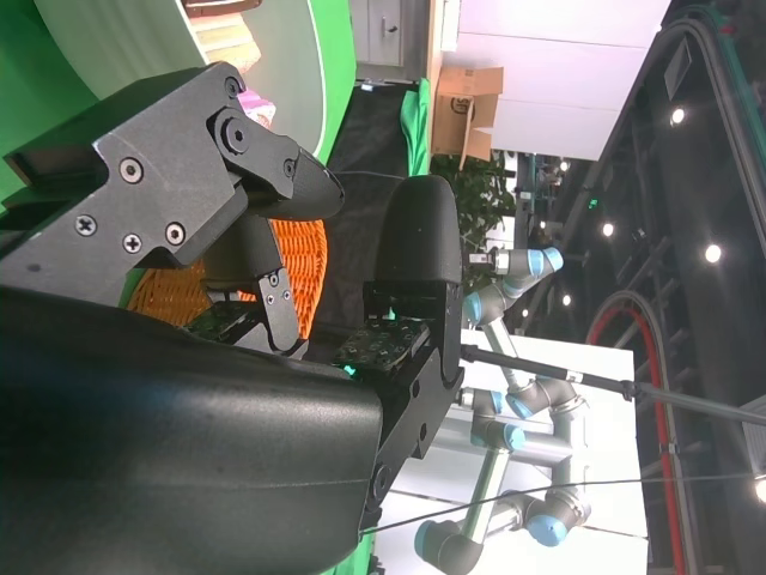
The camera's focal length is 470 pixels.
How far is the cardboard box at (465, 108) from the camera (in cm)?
248.7
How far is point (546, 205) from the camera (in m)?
6.13
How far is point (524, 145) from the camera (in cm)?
305.0
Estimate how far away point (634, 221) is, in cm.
601.5
